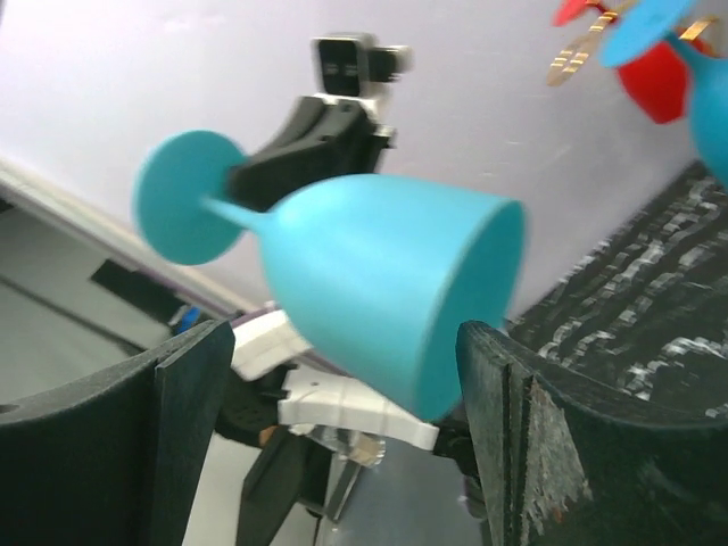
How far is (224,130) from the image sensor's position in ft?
2.326

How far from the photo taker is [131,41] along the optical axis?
0.655 meters

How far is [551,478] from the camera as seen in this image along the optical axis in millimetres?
78

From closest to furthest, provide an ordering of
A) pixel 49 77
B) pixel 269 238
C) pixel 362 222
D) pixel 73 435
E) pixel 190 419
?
1. pixel 73 435
2. pixel 190 419
3. pixel 362 222
4. pixel 269 238
5. pixel 49 77

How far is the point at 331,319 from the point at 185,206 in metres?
0.123

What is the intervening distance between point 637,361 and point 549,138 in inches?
13.51

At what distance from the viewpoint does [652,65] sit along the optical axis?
46.4 centimetres

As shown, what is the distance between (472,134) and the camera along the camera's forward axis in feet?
2.227

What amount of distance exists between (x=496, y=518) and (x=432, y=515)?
0.661 m

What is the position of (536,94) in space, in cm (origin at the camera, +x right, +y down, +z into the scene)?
(24.7, -26.3, 64.1)

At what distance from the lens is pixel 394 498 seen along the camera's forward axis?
799 millimetres

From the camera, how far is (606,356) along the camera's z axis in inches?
22.42

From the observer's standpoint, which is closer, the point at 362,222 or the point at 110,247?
the point at 362,222

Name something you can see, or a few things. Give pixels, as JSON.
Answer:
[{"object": "blue wine glass", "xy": [377, 273]}]

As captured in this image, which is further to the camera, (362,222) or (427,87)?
(427,87)

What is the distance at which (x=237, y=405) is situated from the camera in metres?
0.530

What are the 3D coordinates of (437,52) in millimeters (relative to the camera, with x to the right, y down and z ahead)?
(102, -316, 626)

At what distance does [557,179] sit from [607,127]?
97mm
